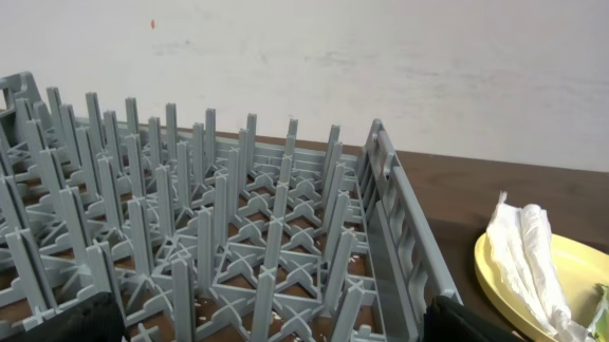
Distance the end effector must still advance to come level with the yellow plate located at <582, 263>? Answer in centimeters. 23.2 centimeters
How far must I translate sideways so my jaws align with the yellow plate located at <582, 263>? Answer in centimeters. 34.1 centimeters to the right
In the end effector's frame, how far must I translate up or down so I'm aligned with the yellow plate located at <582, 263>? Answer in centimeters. 16.6 centimeters down
